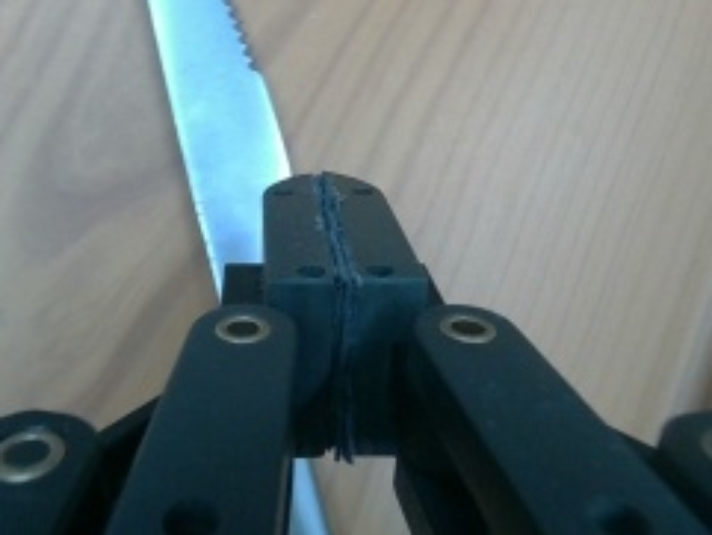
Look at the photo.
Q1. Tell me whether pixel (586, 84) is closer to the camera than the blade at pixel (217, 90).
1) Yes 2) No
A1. 2

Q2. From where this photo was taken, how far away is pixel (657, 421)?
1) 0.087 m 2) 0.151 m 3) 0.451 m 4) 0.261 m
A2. 2

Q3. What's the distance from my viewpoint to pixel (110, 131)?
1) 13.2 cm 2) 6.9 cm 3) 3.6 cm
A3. 1

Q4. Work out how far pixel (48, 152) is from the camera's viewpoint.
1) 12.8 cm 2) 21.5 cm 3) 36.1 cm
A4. 1

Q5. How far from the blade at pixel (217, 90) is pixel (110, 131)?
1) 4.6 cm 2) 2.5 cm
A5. 2

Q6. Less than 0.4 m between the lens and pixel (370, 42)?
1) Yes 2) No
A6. 1

